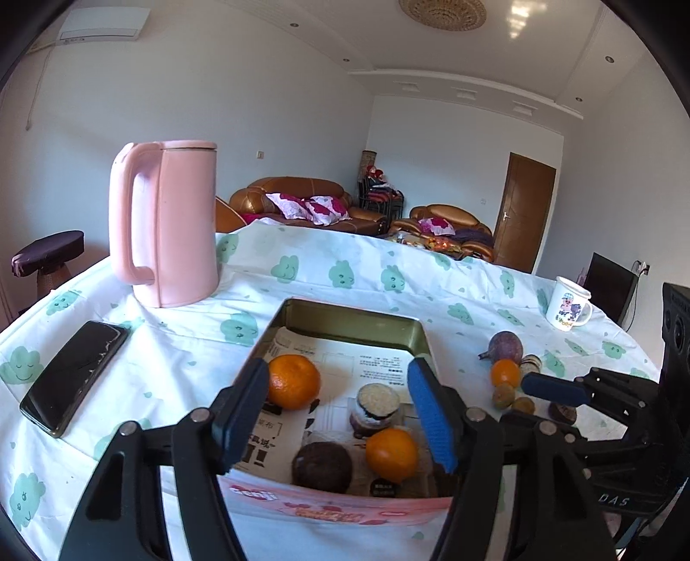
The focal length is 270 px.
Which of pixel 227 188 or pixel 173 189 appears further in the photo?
pixel 227 188

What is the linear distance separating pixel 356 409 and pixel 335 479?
6.0 centimetres

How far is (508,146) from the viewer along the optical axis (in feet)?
10.337

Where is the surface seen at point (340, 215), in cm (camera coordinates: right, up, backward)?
(2.9, 98.2, -313.1)

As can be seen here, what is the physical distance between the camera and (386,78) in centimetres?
307.7

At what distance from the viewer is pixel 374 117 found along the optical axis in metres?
4.126

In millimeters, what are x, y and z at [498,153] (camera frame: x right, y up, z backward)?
(2648, 2338, -3286)

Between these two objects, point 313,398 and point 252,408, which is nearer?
point 252,408

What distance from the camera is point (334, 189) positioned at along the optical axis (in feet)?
11.639

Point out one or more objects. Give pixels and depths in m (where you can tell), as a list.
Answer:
- pink-sided metal tin [359, 321]: 0.284 m
- black phone [74, 379]
- white printed mug [566, 303]
- dark wrinkled fruit [321, 467]: 0.132 m
- tall pink kettle [167, 229]: 0.263 m
- purple fruit [504, 347]: 0.263 m

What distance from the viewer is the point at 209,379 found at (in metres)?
0.204

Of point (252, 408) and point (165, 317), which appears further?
point (165, 317)

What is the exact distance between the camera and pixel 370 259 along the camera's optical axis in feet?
1.559

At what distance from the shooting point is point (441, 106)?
3456 millimetres

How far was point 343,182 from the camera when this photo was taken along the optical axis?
4172mm

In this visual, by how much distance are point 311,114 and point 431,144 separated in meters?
2.156

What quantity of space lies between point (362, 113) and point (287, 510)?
5080 millimetres

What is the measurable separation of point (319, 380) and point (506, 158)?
186.38 inches
